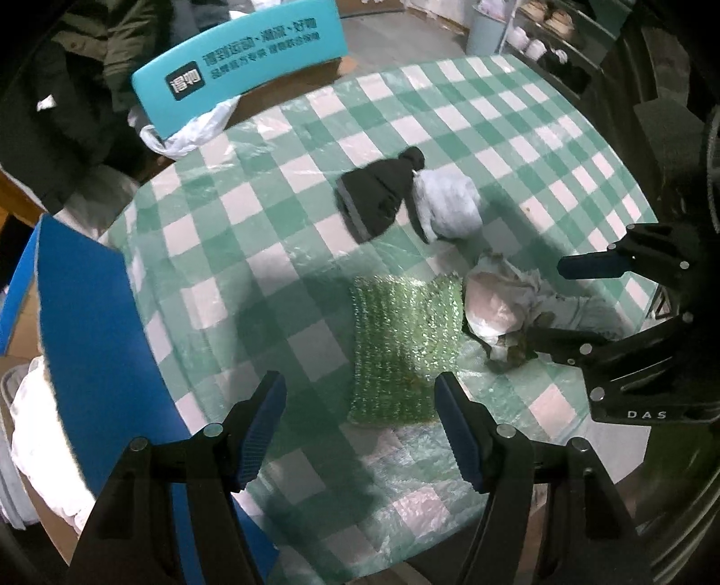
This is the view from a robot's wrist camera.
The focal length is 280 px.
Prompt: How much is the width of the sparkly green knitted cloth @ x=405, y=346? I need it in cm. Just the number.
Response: 7.1

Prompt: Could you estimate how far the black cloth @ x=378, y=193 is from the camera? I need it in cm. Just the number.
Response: 17.6

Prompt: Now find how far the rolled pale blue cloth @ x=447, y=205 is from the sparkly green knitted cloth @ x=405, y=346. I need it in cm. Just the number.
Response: 10.1

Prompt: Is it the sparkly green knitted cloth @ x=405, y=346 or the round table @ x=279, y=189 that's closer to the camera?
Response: sparkly green knitted cloth

